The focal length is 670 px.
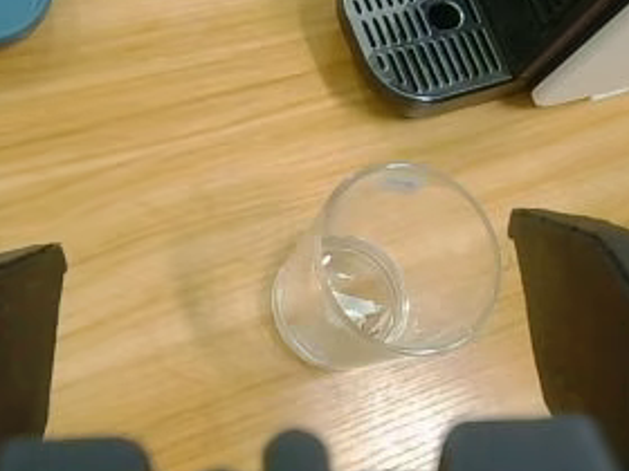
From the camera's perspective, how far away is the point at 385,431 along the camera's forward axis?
301mm

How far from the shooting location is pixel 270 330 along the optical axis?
0.301 meters

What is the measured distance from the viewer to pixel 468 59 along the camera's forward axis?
0.346 metres

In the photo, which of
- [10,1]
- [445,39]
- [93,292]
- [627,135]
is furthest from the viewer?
[627,135]

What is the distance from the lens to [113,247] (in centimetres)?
29.1

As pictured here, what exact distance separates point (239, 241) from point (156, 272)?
0.135 ft

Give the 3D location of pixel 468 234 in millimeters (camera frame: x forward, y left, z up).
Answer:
(267, -60, 0)

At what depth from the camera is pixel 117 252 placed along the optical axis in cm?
29.1

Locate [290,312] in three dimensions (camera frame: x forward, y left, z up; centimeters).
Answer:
(28.6, 1.0, -3.4)

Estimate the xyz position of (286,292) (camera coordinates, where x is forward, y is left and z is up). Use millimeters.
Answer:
(292, 12, -25)

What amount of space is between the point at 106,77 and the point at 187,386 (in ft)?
0.490

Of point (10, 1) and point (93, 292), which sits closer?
point (93, 292)

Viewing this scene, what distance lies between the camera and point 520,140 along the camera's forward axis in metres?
0.372

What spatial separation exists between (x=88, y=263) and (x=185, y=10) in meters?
0.138

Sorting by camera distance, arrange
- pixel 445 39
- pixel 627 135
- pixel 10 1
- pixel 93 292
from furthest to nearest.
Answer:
pixel 627 135
pixel 445 39
pixel 10 1
pixel 93 292

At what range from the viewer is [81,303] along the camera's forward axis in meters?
0.280

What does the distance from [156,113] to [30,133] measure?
0.057 meters

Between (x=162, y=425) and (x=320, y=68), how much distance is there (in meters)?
0.194

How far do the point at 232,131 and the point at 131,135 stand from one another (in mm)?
48

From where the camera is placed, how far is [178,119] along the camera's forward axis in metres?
0.319

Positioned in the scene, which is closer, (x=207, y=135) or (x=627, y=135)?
(x=207, y=135)

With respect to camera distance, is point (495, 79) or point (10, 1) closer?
point (10, 1)

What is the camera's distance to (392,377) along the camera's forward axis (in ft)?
1.015
